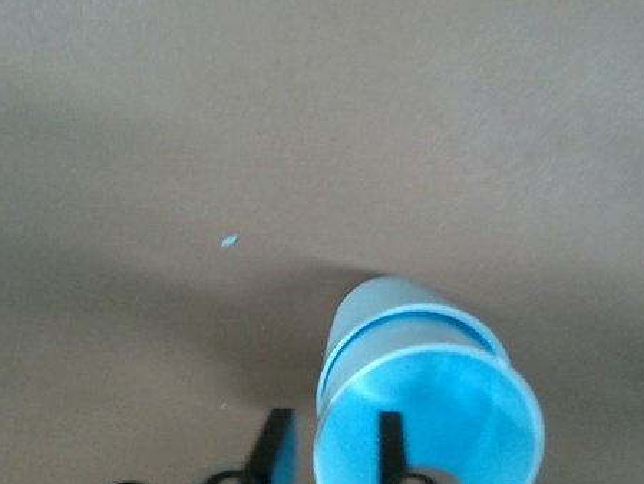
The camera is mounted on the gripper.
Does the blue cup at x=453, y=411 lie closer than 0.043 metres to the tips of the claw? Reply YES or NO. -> NO
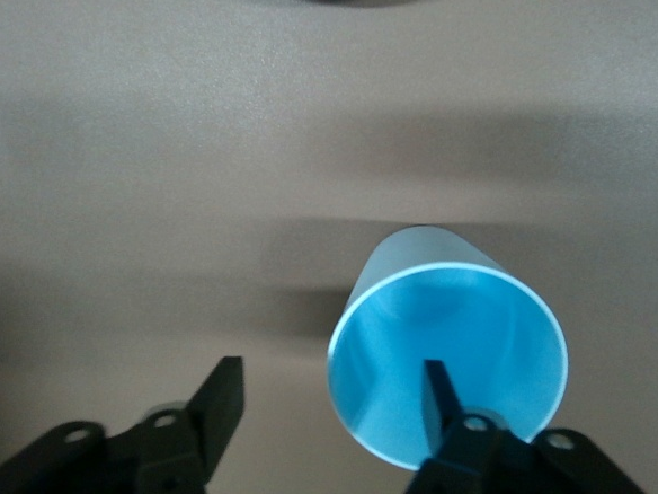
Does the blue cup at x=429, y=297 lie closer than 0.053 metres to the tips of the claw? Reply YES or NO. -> NO
